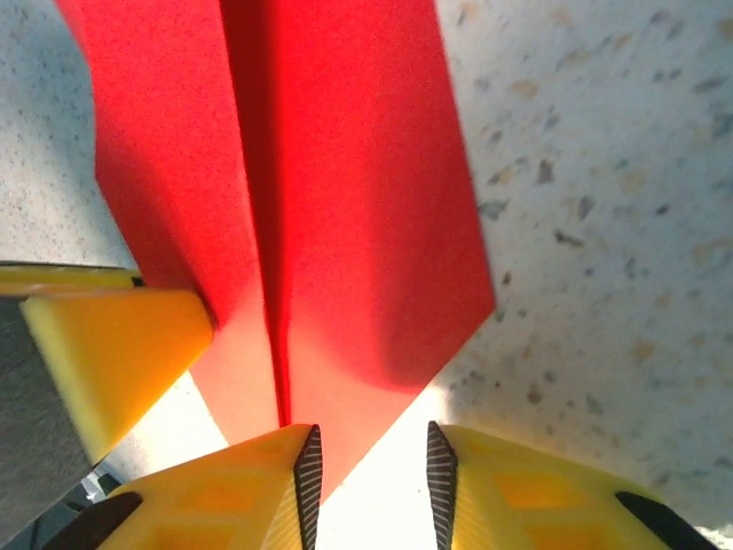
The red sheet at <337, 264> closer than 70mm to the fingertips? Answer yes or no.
yes
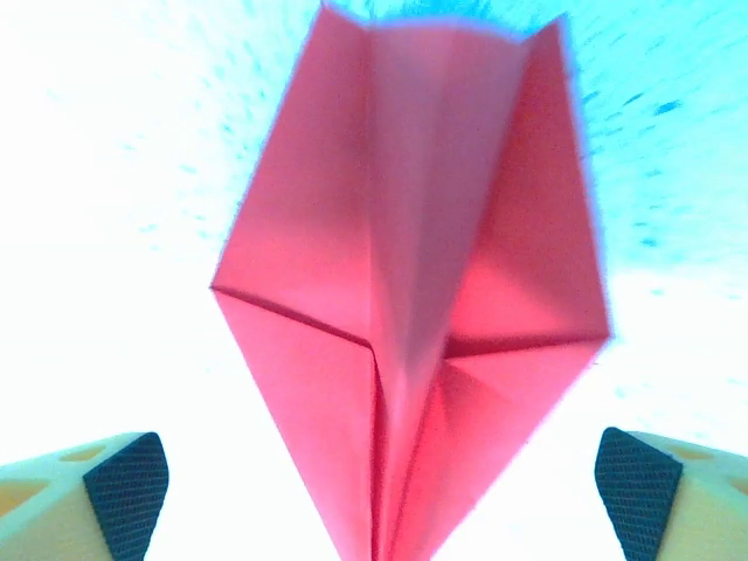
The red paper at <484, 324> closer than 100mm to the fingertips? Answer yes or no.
yes
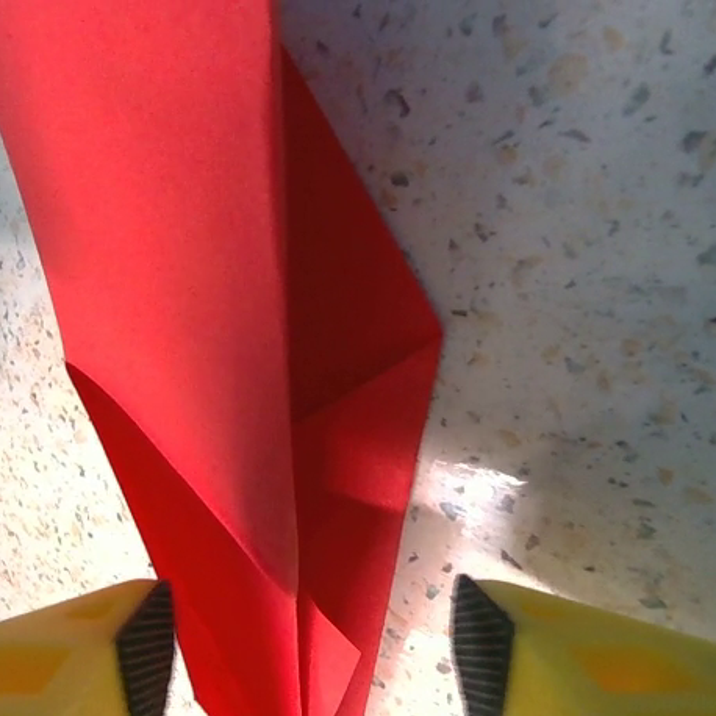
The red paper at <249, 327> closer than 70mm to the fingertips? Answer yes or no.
yes
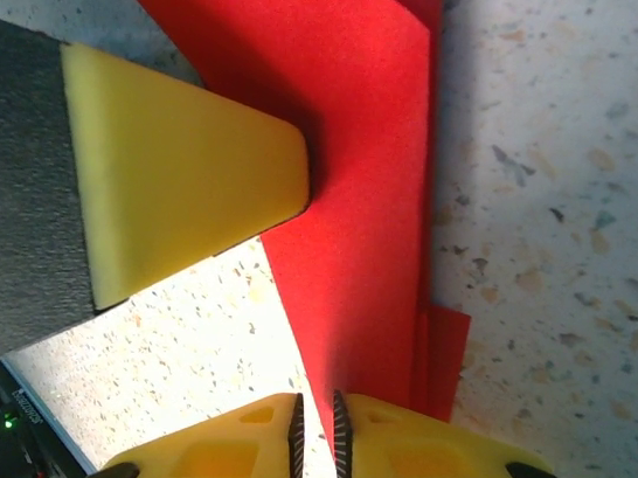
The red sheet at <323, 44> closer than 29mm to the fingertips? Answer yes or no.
no
